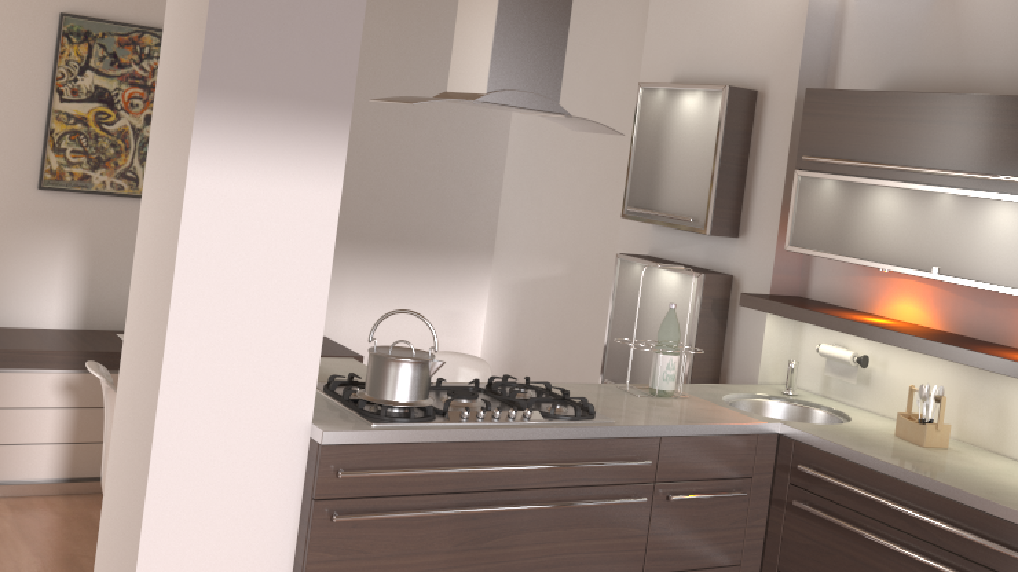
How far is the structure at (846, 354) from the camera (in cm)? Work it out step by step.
Edges: (816, 347), (869, 362)
Real size ≈ 20.4 cm
Apparent size = √((869 − 816)² + (362 − 347)²) = 55 px
Focal length ≈ 1220 px
Depth = focal length × real size / apparent size = 1220 × 20.4 / 55 = 452.5 cm
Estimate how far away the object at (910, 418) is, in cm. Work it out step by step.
Edges: (916, 388), (917, 445)
Real size ≈ 19.0 cm
Apparent size = √((917 − 916)² + (445 − 388)²) = 57 px
Depth = focal length × real size / apparent size = 1220 × 19.0 / 57 = 406.7 cm
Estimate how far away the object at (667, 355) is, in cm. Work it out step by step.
Edges: (671, 303), (662, 396)
Real size ≈ 32.4 cm
Apparent size = √((671 − 662)² + (396 − 303)²) = 93 px
Depth = focal length × real size / apparent size = 1220 × 32.4 / 93 = 425.0 cm
